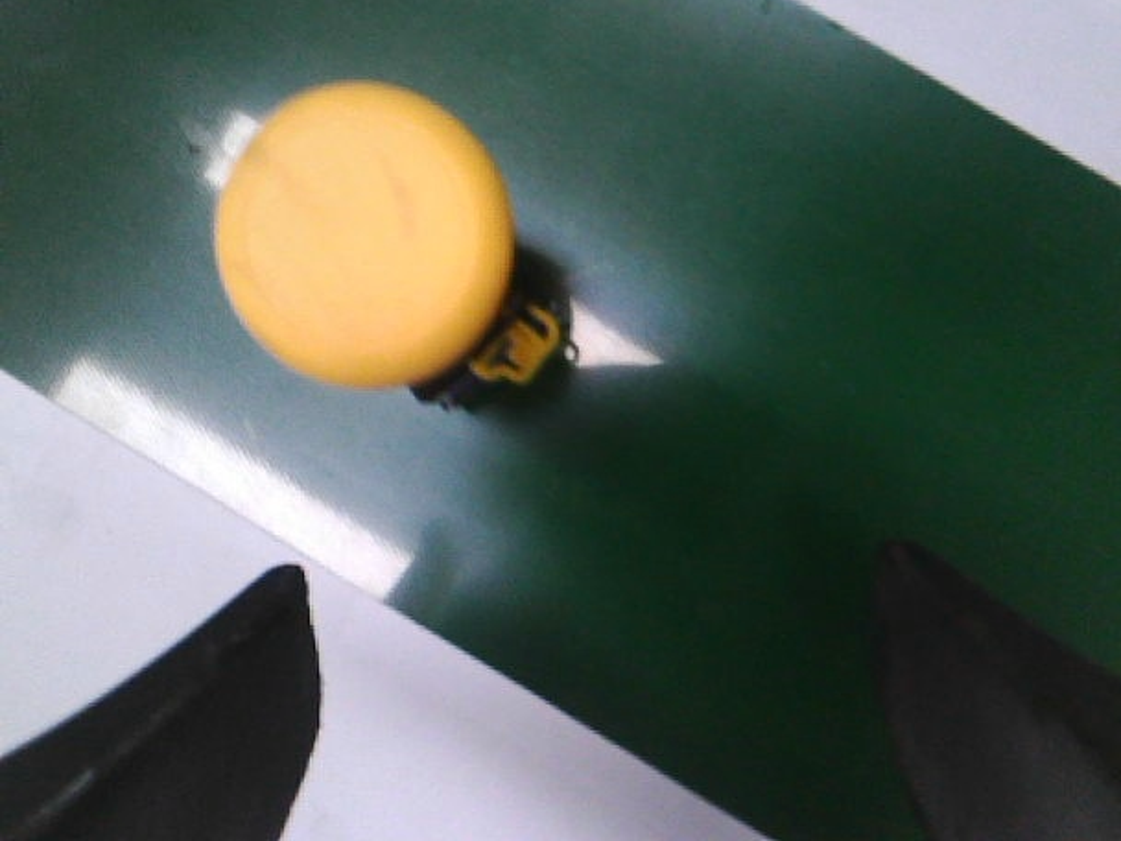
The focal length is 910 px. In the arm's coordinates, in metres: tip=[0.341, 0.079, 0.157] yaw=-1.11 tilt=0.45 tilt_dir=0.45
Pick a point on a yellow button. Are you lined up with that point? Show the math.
Yellow button: at (365, 214)
Spot straight below the gripper: (604, 563)
Error right in the picture ≈ -0.030 m
Error up in the picture ≈ 0.054 m
Picture right, in the arm's axes = (cos(yaw), sin(yaw)) = (cos(-1.11), sin(-1.11)) = (0.445, -0.896)
Picture up, in the arm's axes = (-sin(yaw), cos(yaw)) = (0.896, 0.445)
Move = error right × picture right + error up × picture up = -0.030 × (0.445, -0.896) + 0.054 × (0.896, 0.445) = (0.035, 0.051) m
Goal = tip + move = (0.341, 0.079) + (0.035, 0.051) = (0.376, 0.130) m
Distance to move = √(0.035² + 0.051²) = 0.062 m
Lined up (within 0.02 m)? 0.062 ≥ 0.02, so no
